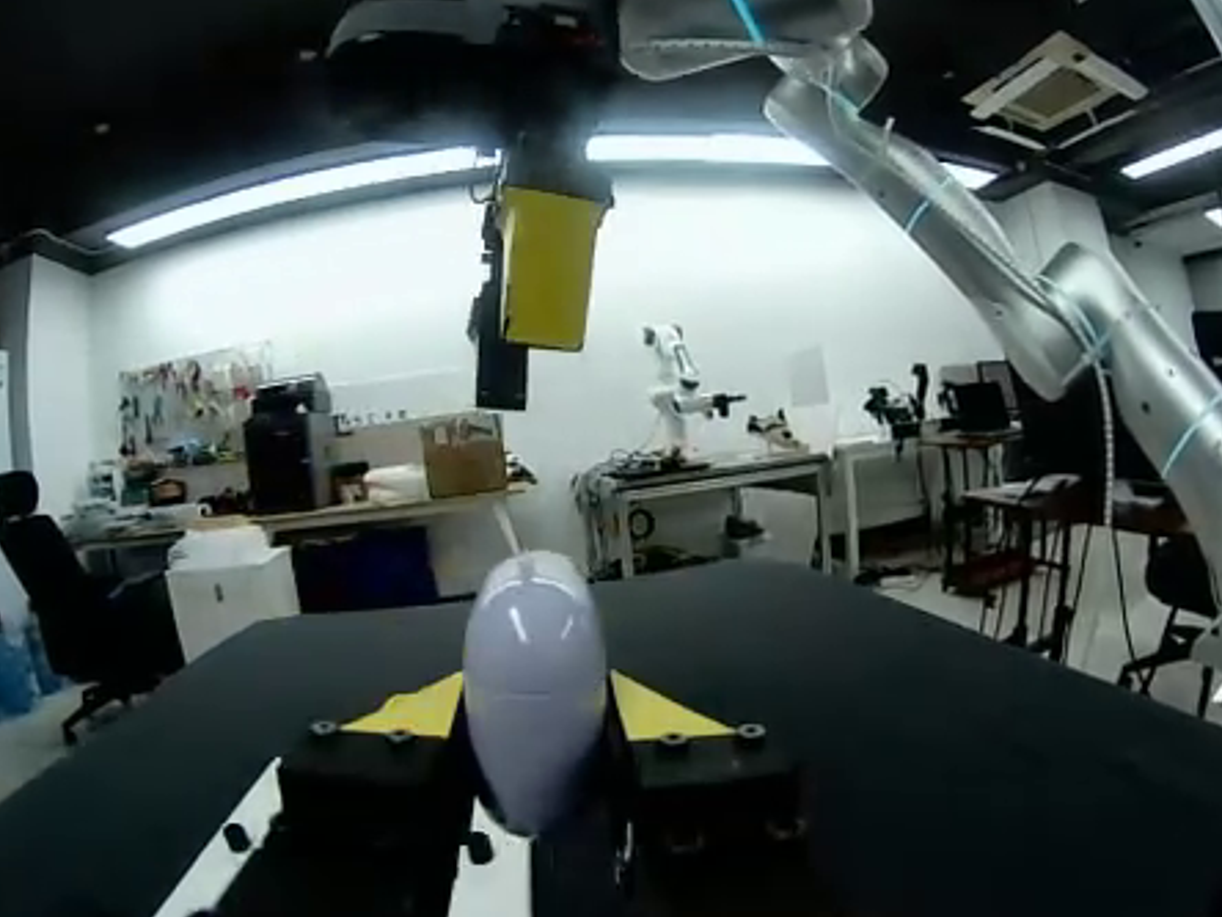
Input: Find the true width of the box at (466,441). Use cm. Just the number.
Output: 33.1
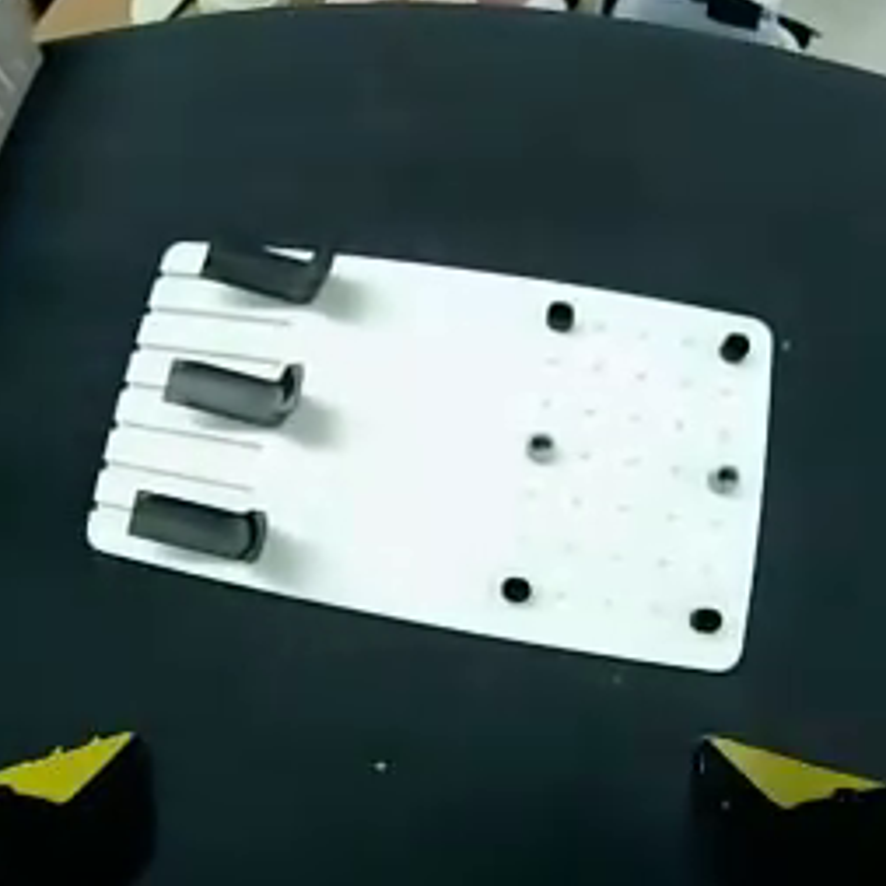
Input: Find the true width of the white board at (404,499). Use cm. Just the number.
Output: 15.9
